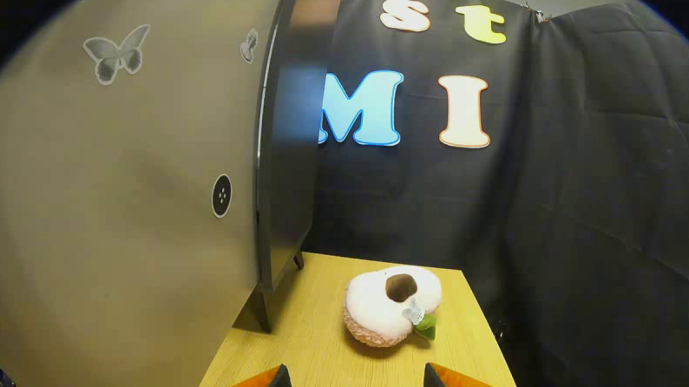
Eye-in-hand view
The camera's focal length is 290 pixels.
Of the two, the point at (535,254) and the point at (275,309), the one nearest the camera is the point at (275,309).
In this image, the depth of the point at (282,223) is roughly 42.1 cm.
From the lens, the point at (284,98) is about 35.1 cm away.
From the viewpoint of this photo, the point at (380,362) is 35.5 cm away.
The point at (288,50) sits 32.5 cm from the camera.
Measured from the camera, the point at (205,382) is 27.8 cm away.
The real-world distance between the point at (275,309) and the point at (380,362) is approximately 24.1 cm.
